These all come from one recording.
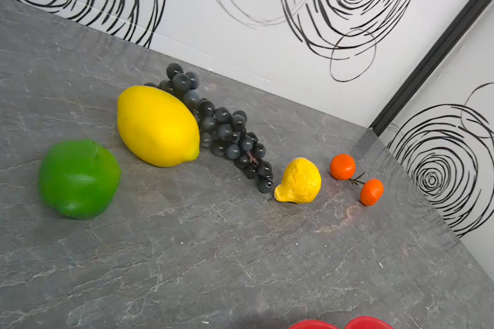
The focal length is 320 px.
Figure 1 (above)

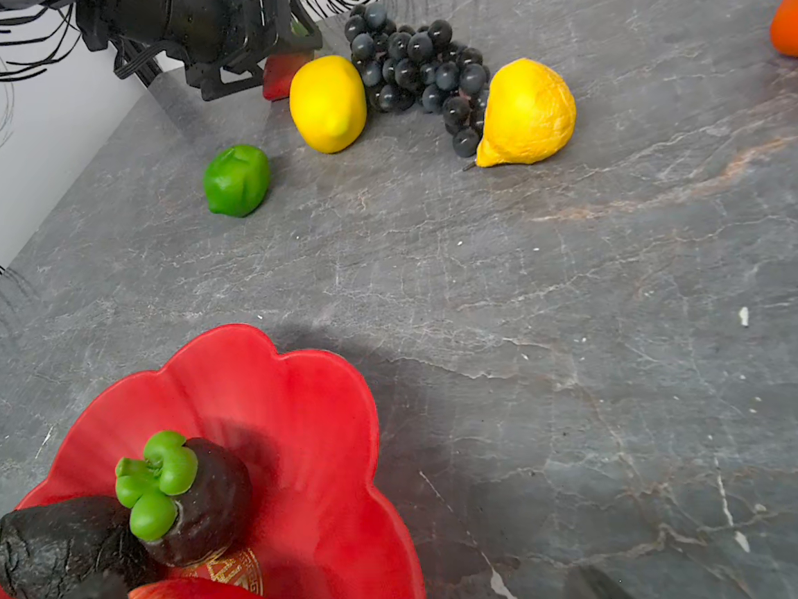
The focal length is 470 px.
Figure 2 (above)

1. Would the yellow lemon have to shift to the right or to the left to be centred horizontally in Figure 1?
Right.
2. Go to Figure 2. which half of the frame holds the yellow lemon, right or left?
Right.
